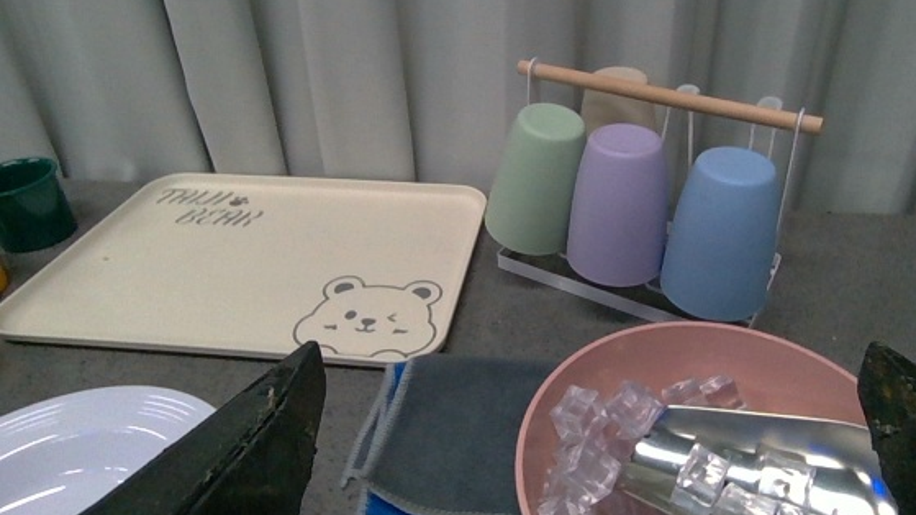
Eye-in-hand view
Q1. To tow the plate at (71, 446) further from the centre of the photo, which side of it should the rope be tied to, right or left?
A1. left

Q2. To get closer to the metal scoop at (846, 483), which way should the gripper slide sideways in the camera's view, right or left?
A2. right

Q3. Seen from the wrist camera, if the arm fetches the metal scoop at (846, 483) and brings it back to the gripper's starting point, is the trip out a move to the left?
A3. no

